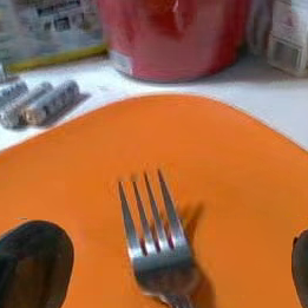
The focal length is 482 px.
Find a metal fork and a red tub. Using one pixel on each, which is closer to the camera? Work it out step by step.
Metal fork: at (169, 272), depth: about 18.5 cm
Red tub: at (169, 0), depth: about 28.8 cm
Comparison: 18.5 < 28.8
Closer to the camera: metal fork
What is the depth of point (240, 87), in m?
0.316
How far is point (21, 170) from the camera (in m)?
0.261
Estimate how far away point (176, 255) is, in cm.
19.1
